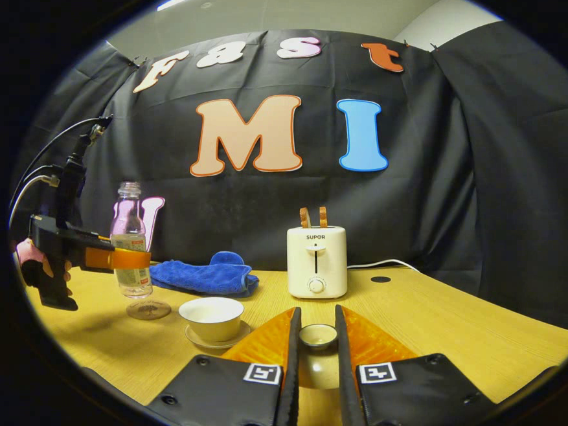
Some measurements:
[request] I need the actual distance from the surface at (451, 103) to the surface at (312, 151), not the on-screen one.
a) 28.0 inches
b) 8.1 inches
c) 51.9 inches
d) 15.1 inches
[reply] a)
[request] How far are the surface at (383, 198) and the surface at (362, 343) from each other?
a) 14.3 inches
b) 26.0 inches
[reply] b)
[request] how far away is the surface at (340, 217) from the camera in this shot
a) 27.1 inches
b) 5.8 inches
c) 58.9 inches
d) 12.5 inches
[reply] a)
[request] Please report the distance between the lens and the surface at (451, 103).
a) 22.4 inches
b) 13.1 inches
c) 65.8 inches
d) 38.4 inches
[reply] a)
[request] What's the distance between the surface at (392, 353) and the surface at (170, 179)?
a) 16.7 inches
b) 11.5 inches
c) 24.2 inches
d) 35.1 inches
[reply] d)
[request] Give the depth of the surface at (362, 343) relative to the camera.
a) 6.0 inches
b) 3.2 inches
[reply] b)
[request] How far is the surface at (392, 353) from me, looking through this camera?
a) 1.2 inches
b) 0.6 inches
c) 5.6 inches
d) 2.6 inches
[reply] d)
